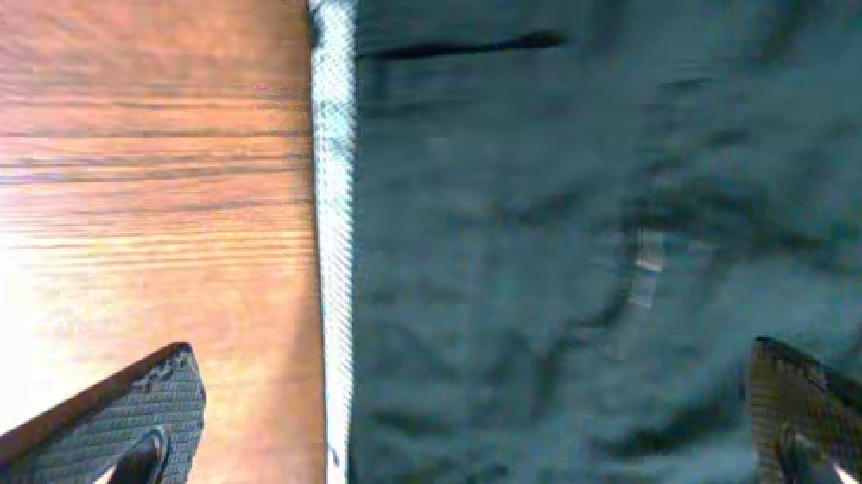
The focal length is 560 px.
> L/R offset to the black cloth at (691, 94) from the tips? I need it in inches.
right by 3.2in
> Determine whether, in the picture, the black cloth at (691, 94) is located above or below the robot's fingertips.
above
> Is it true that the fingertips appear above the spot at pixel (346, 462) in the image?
yes
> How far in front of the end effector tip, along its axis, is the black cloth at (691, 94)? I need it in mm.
133mm
